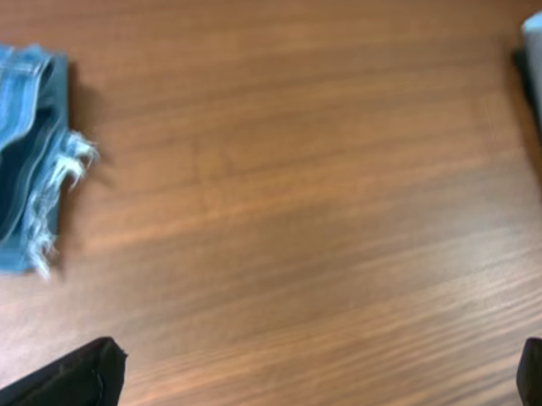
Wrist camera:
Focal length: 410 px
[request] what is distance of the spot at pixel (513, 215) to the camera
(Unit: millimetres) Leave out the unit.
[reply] 476
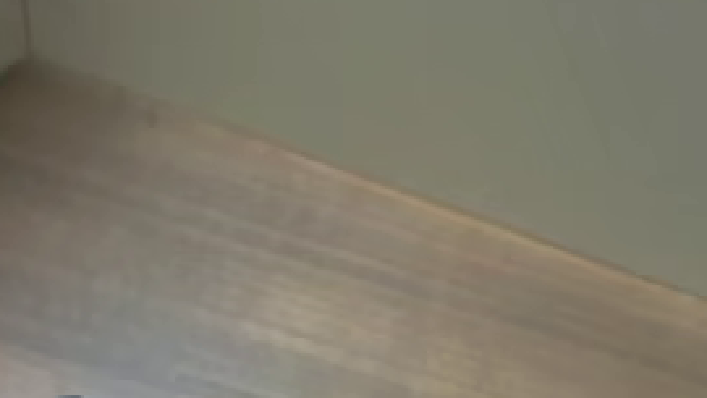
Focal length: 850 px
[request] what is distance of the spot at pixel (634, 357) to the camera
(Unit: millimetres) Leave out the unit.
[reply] 682
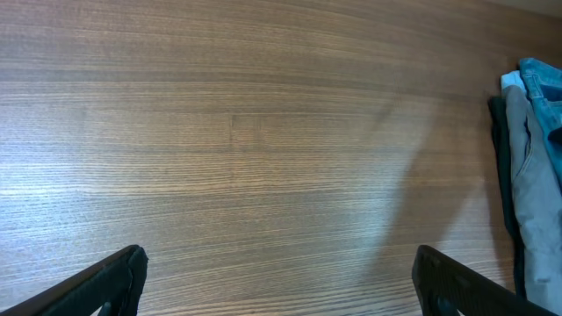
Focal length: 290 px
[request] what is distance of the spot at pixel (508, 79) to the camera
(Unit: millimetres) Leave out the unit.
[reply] 535
